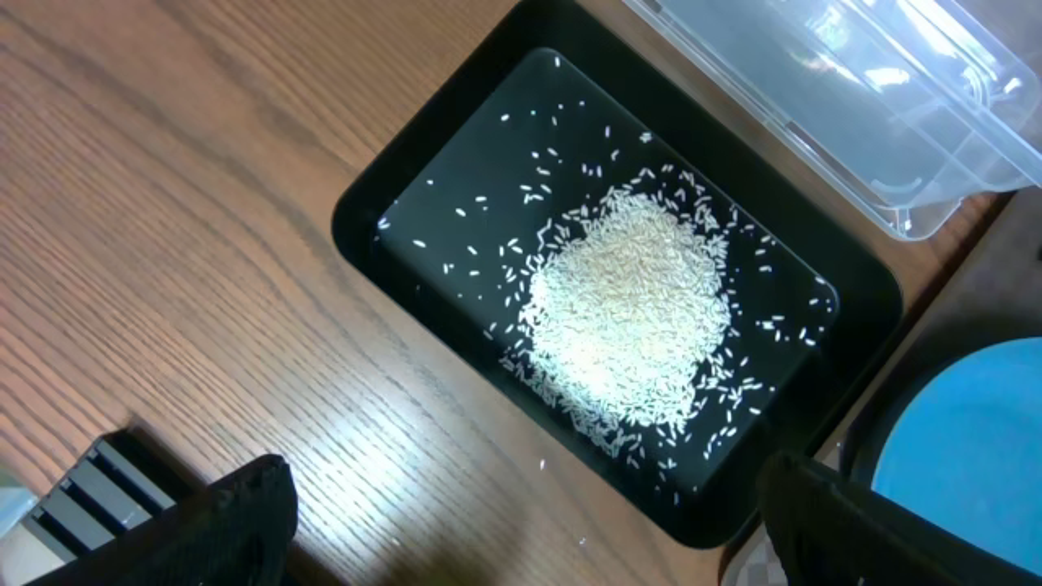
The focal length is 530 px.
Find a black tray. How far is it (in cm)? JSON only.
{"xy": [515, 78], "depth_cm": 32.0}
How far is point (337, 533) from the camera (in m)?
0.30
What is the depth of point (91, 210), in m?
0.30
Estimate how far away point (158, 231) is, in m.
0.30
